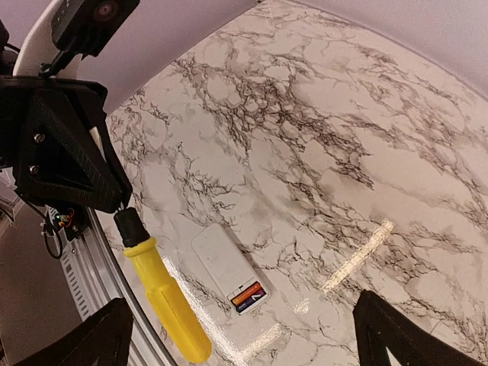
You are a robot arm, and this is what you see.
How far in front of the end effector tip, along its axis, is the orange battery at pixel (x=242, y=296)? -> 16.1 centimeters.
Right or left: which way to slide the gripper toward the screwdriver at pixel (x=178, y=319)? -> Left.
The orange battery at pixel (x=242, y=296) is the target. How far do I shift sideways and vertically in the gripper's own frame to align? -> Right 0.4 centimeters; down 19.3 centimeters.
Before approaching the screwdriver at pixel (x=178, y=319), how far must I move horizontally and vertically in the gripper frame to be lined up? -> Left 3.4 centimeters; down 3.3 centimeters.
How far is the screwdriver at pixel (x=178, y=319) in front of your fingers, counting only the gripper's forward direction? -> 1.7 centimeters.
